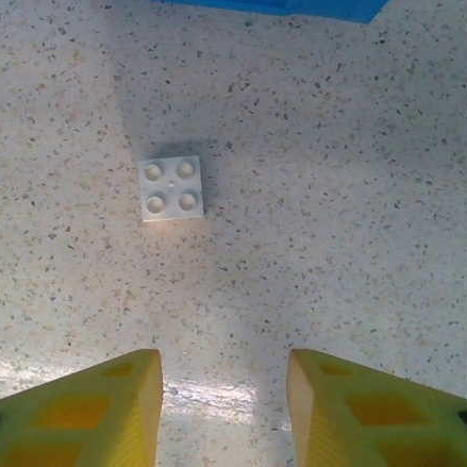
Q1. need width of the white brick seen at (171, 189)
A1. 3.1 centimeters.

